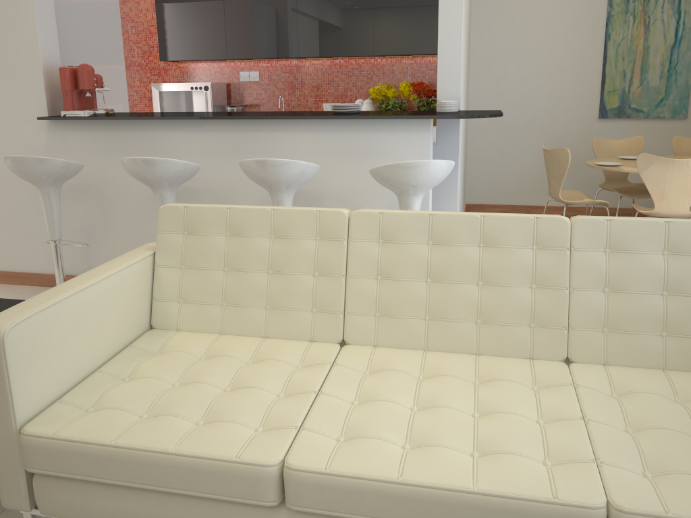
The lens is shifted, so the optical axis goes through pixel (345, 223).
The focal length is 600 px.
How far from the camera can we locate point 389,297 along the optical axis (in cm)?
217

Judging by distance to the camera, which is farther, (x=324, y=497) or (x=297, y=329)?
(x=297, y=329)

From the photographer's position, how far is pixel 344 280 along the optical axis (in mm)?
2211

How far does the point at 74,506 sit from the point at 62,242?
113 inches

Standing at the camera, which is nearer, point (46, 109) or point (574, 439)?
point (574, 439)

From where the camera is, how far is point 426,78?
6432 millimetres

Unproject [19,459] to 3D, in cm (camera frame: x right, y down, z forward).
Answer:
(-94, 68, 172)

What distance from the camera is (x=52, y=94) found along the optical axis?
4.05 m

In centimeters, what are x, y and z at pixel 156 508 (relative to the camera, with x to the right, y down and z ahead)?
(-52, 78, 164)

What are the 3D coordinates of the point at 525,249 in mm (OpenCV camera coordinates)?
(629, 92, 2089)

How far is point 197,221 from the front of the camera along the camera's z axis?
2.35m

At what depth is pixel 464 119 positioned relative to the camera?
202 inches

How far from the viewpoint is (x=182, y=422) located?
68.1 inches

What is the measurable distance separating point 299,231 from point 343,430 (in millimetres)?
820

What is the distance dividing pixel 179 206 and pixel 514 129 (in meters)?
4.77

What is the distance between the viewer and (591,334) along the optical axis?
2024mm

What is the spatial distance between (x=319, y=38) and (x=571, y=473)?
5475 mm

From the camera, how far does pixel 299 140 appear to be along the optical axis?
3.67 m

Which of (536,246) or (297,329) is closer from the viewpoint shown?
(536,246)

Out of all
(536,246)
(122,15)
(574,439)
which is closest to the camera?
(574,439)

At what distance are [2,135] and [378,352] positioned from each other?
3360 millimetres

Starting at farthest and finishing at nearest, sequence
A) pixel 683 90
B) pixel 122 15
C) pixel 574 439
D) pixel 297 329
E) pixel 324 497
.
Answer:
pixel 122 15, pixel 683 90, pixel 297 329, pixel 574 439, pixel 324 497

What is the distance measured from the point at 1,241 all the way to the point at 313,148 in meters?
2.46
